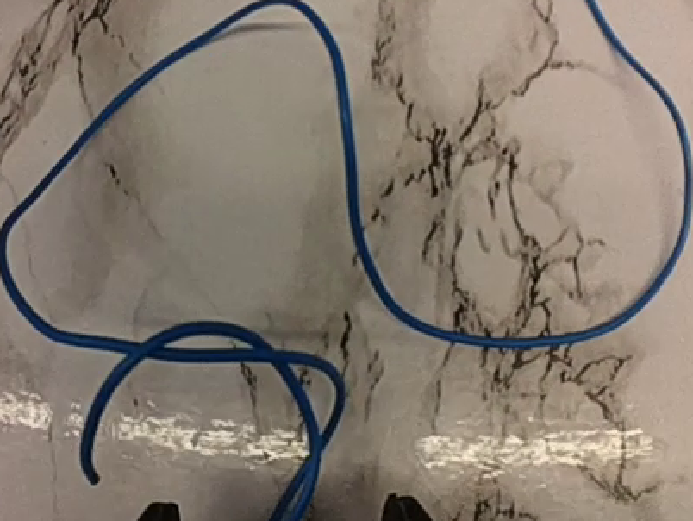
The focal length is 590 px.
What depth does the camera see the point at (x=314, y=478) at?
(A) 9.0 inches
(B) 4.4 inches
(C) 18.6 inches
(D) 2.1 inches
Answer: B
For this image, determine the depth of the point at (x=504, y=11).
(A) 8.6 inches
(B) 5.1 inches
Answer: B
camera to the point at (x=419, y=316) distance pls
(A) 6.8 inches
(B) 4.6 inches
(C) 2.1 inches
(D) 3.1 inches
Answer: B
